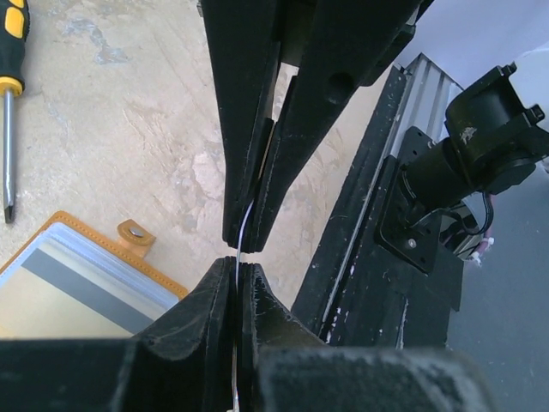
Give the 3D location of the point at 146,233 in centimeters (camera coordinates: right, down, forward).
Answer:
(-8.6, 1.8, 24.3)

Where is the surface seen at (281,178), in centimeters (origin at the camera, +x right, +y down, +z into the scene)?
(0.2, -0.9, 12.3)

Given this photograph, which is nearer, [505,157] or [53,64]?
[53,64]

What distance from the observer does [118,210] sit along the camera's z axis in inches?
10.24

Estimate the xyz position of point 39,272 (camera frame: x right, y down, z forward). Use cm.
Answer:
(-13.4, 3.8, 20.3)

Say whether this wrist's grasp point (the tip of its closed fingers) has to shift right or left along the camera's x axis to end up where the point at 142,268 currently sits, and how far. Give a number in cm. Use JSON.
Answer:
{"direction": "left", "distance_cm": 7.4}

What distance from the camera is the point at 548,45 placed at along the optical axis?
289mm

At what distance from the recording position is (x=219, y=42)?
9.4 centimetres

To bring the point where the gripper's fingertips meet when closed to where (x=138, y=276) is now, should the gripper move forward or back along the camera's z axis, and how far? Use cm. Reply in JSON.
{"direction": "forward", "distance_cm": 8.5}

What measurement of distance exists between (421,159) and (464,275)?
134 millimetres

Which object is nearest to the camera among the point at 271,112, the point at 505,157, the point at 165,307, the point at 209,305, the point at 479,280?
the point at 209,305

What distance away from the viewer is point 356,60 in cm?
9.1

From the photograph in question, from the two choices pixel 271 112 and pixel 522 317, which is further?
pixel 522 317

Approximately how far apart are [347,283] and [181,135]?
0.20 metres

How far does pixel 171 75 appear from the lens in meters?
0.34

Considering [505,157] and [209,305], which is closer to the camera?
[209,305]

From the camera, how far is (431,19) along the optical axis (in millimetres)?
569

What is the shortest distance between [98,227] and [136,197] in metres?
0.04

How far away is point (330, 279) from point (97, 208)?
198mm

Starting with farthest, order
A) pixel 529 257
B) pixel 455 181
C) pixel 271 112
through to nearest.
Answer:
1. pixel 529 257
2. pixel 455 181
3. pixel 271 112

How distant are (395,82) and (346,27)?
50.4 centimetres

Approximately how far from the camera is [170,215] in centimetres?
27.8

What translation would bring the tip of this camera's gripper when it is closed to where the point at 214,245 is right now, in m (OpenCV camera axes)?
(-0.033, 0.005, 0.137)

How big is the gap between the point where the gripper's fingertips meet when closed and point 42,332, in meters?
0.13

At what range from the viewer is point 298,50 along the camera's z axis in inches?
3.85

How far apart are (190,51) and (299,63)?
0.31m

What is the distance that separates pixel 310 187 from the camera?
1.189 ft
